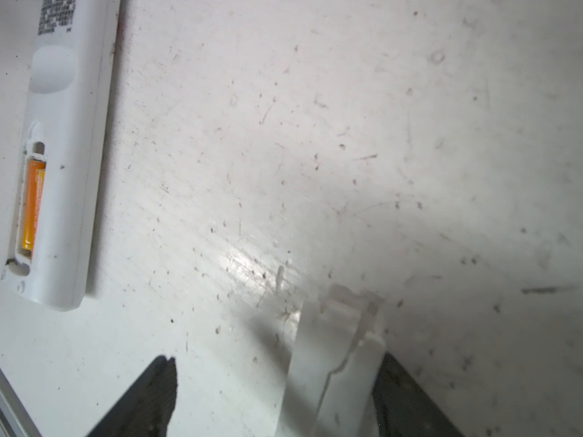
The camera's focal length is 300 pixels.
* **depth at point (x=124, y=116):** 14.2 centimetres
* **depth at point (x=126, y=20):** 13.9 centimetres
* **depth at point (x=109, y=266):** 15.0 centimetres
* **depth at point (x=488, y=262):** 8.9 centimetres
* **depth at point (x=241, y=364):** 12.3 centimetres
* **depth at point (x=61, y=347):** 17.0 centimetres
* **d(point (x=114, y=407), point (x=109, y=266)):** 9.6 centimetres
* **est. distance point (x=488, y=262) to point (x=124, y=116):** 15.8 centimetres
